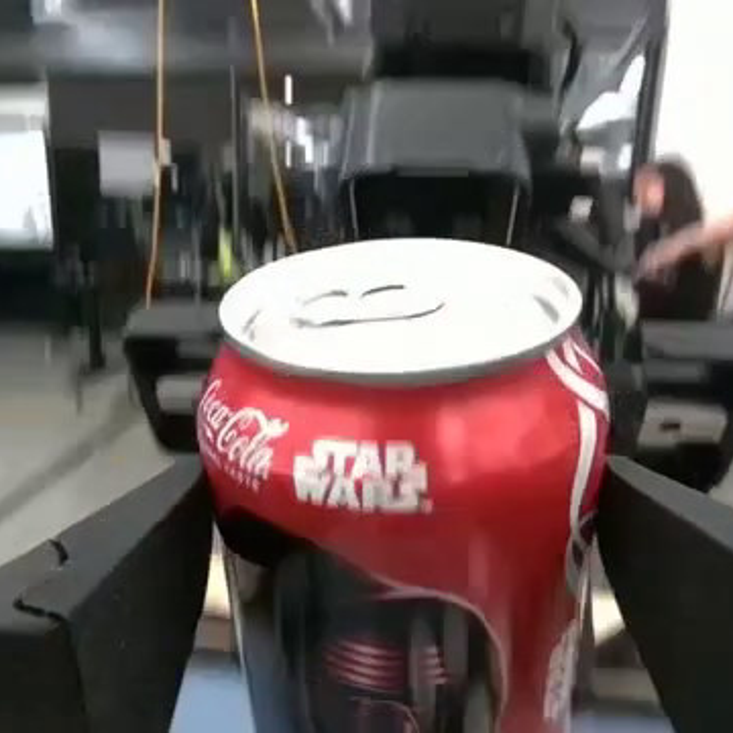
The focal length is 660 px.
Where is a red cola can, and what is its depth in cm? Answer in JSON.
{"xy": [404, 420], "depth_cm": 7.8}
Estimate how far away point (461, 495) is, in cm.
7.8
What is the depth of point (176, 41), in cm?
364.9
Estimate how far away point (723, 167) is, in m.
3.346
